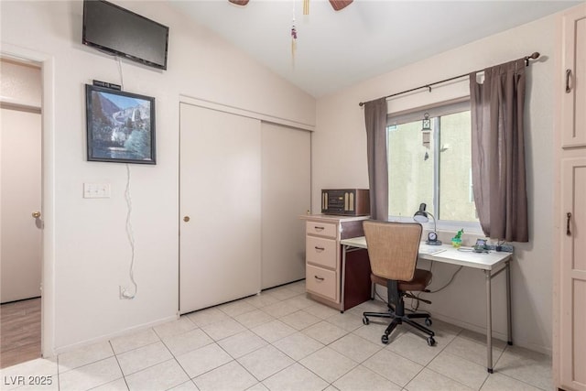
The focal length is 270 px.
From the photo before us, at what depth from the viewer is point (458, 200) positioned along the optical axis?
255 cm

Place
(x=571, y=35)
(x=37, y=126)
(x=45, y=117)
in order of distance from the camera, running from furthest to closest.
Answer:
(x=37, y=126) → (x=45, y=117) → (x=571, y=35)

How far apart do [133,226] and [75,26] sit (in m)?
1.60

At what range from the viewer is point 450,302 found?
2508 millimetres

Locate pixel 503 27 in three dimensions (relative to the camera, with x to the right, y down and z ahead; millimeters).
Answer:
(1669, -1338, 2148)

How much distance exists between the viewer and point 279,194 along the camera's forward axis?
350cm

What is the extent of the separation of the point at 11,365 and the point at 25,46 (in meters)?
2.20

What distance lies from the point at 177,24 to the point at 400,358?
3416 millimetres

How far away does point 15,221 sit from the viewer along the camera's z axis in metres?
2.93

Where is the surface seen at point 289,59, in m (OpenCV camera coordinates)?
(-0.04, -1.55, 3.07)

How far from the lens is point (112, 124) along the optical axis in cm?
218

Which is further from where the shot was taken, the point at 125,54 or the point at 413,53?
the point at 413,53

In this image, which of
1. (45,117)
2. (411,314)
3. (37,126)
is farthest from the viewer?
(37,126)

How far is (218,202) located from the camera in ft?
9.47

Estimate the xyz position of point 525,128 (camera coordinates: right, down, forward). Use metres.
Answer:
(1.79, -0.52, 2.09)

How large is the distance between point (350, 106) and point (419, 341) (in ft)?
8.51

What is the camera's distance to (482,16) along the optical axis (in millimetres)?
2084

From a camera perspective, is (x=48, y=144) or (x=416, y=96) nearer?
(x=48, y=144)

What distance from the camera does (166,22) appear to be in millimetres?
2477

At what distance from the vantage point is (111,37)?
2092 millimetres

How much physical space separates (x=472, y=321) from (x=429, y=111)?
78.6 inches

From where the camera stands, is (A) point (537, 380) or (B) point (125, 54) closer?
(A) point (537, 380)

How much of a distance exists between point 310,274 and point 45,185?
245 centimetres
